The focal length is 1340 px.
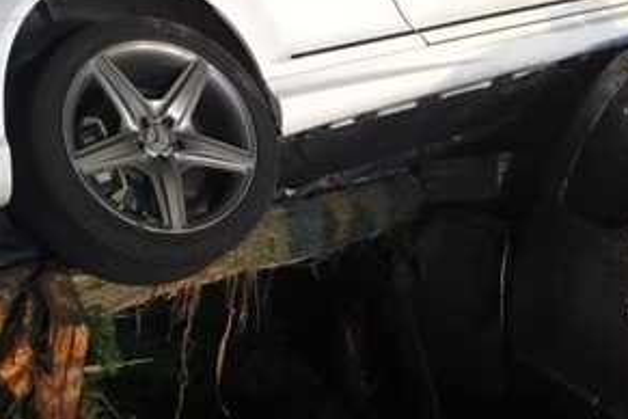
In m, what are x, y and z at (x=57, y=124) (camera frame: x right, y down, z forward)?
(-0.68, -0.23, 3.55)

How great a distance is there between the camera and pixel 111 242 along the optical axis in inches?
140

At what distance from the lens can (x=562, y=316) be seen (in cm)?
382

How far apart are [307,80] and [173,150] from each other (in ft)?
1.77

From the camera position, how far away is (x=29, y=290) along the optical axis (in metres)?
3.60

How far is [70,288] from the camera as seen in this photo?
3.63 meters

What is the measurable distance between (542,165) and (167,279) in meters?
1.25

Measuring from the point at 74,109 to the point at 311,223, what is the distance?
0.91m

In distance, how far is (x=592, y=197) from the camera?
12.8 ft

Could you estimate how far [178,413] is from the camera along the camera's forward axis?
4.77 m

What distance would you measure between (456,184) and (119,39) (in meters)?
1.28

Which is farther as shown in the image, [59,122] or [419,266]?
[419,266]

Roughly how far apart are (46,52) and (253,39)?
0.65 metres

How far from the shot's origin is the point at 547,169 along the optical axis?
4.12 metres

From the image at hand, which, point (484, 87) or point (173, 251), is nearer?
point (173, 251)

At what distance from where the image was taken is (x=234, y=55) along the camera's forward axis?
3.99 m

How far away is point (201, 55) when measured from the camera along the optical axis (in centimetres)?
377

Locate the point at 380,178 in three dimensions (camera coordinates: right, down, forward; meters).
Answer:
(0.22, -0.10, 4.38)

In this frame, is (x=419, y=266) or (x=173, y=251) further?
(x=419, y=266)

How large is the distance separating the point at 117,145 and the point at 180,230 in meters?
0.29

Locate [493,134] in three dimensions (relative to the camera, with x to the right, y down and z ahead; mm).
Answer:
(621, -259, 4656)
